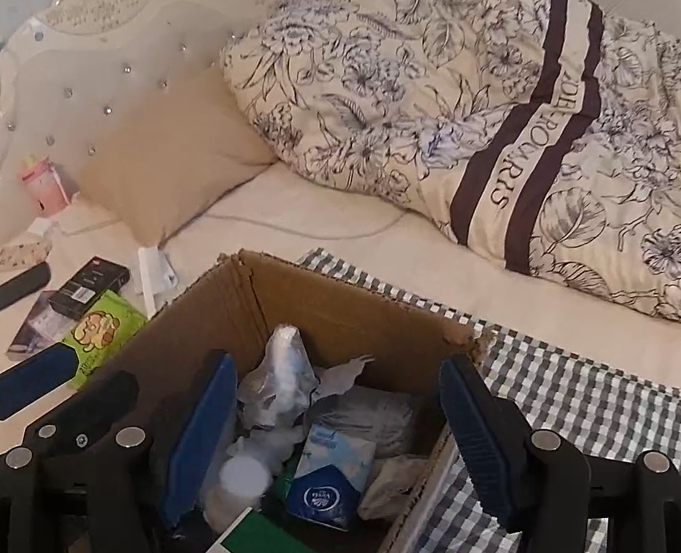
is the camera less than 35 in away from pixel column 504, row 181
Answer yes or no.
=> Yes.
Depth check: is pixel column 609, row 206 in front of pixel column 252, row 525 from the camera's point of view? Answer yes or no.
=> No.
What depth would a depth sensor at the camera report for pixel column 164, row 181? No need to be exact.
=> 27 in, roughly.
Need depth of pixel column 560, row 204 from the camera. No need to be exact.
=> Somewhere near 18 in.
